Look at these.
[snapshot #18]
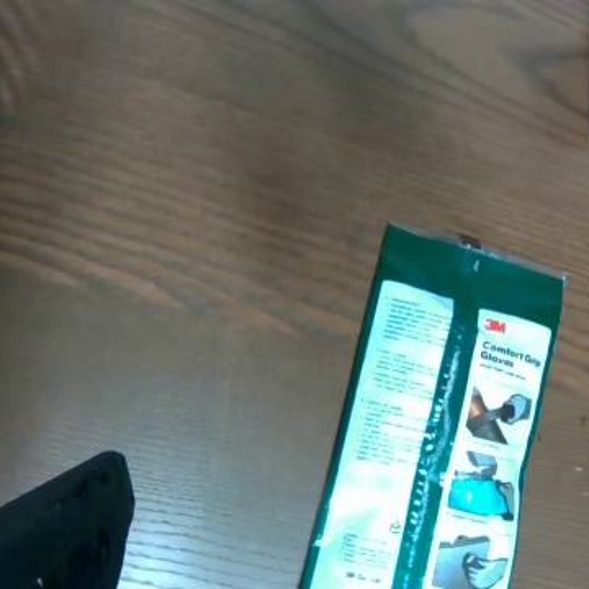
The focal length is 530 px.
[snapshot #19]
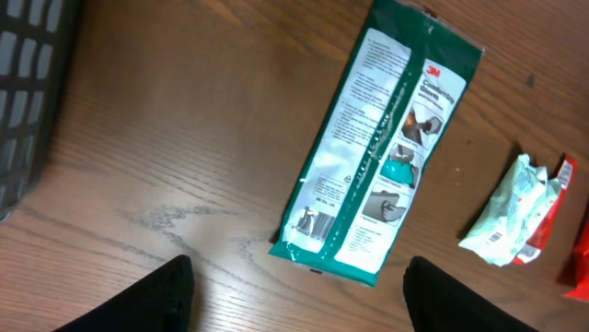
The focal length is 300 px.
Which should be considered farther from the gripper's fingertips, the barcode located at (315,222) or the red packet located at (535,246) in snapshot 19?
red packet
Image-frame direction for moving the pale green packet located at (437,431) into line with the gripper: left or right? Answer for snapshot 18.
left
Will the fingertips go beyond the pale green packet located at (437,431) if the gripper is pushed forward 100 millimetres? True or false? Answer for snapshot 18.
false
